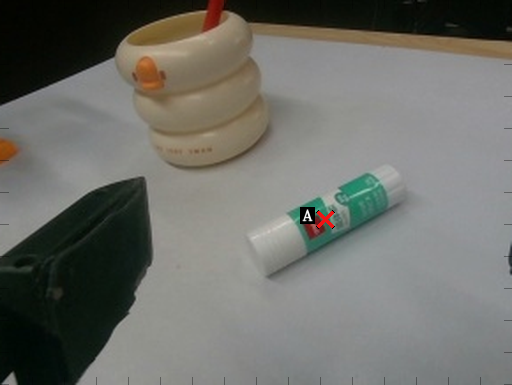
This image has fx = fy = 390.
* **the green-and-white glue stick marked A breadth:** 23 millimeters.
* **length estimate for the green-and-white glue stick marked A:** 95 millimeters.
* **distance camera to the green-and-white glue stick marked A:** 209 millimeters.
